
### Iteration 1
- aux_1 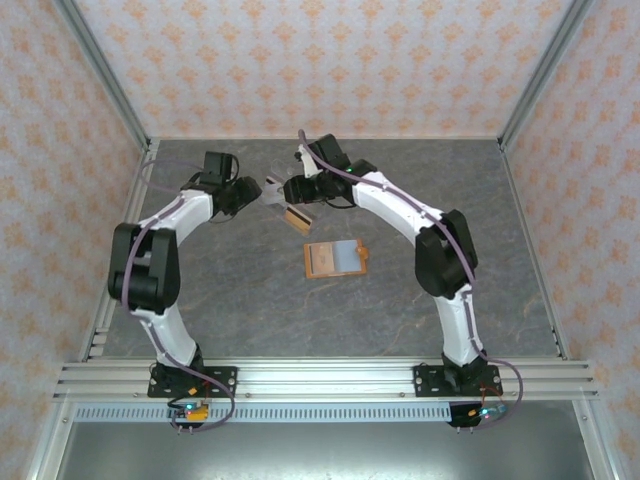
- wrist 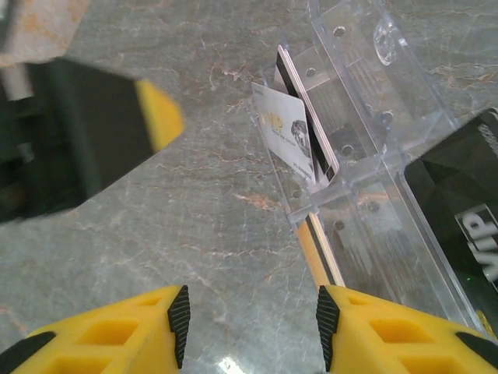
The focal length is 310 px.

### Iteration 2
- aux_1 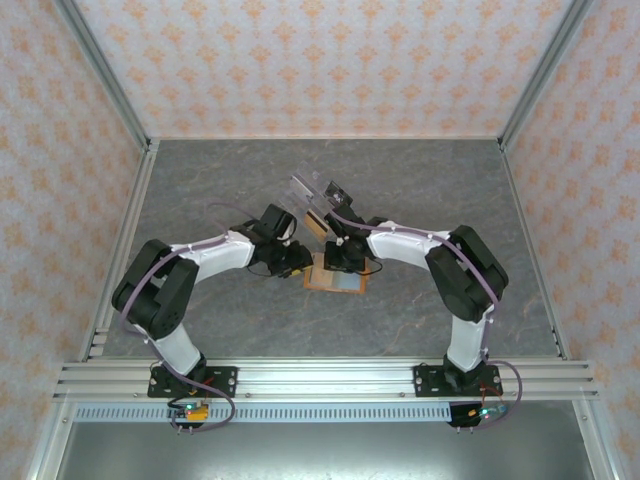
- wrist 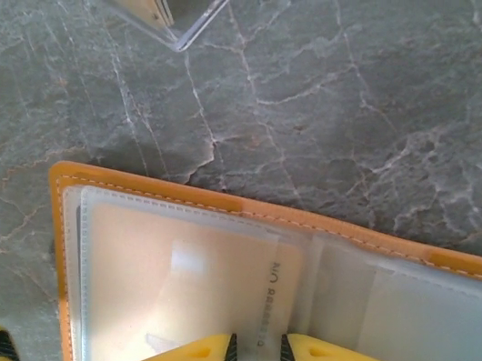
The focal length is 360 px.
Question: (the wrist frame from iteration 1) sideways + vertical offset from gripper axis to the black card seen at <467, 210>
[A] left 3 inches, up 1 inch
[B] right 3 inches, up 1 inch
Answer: B

